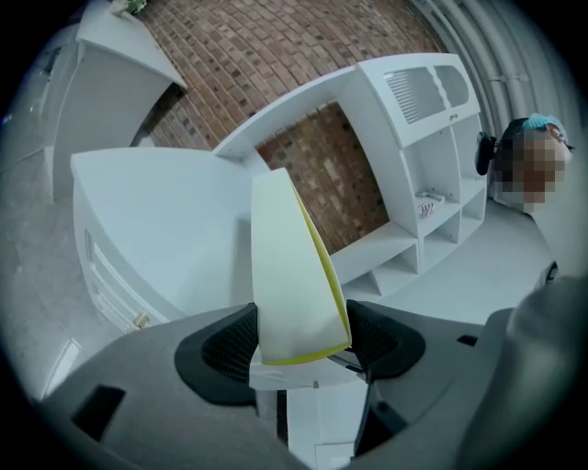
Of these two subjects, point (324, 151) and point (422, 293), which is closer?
point (324, 151)

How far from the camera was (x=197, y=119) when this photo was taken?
49.1cm

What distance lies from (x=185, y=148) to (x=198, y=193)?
2.117 ft

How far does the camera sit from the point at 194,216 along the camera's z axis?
0.635 feet

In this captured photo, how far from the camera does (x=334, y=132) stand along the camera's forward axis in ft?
1.868

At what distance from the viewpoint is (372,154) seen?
513 mm

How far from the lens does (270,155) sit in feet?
2.012

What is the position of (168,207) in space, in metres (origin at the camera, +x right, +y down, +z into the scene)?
(-0.182, -0.040, 0.153)

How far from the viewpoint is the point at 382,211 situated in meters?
0.766

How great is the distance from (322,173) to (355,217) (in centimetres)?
31.6

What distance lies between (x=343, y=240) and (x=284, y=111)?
731mm

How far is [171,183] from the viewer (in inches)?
6.74

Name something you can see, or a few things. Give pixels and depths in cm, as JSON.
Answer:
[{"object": "brick wall", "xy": [322, 175], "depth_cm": 66.8}]

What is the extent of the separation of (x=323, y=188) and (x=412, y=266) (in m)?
0.671

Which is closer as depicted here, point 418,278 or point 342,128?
point 342,128

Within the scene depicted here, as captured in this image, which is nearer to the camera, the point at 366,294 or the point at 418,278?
the point at 366,294

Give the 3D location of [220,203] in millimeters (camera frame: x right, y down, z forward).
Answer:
(-168, -69, 275)

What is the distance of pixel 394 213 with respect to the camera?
2.038ft
